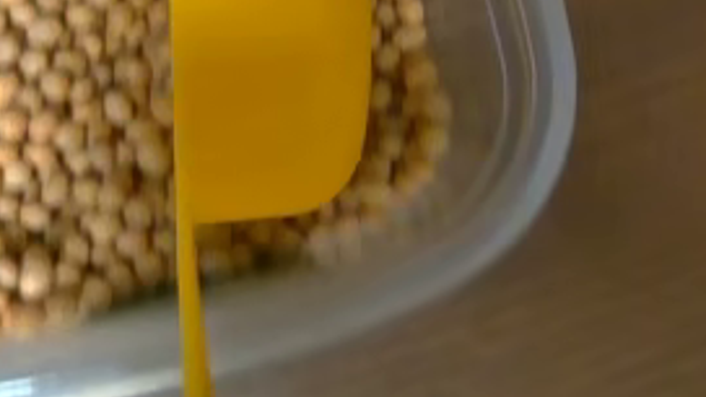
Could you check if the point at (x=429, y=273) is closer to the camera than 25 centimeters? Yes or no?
yes
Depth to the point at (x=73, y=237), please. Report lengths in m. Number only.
0.160
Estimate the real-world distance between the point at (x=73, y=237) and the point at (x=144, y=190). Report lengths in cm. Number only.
1.7
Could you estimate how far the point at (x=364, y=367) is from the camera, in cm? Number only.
22.1
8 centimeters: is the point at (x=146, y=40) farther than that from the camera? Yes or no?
yes
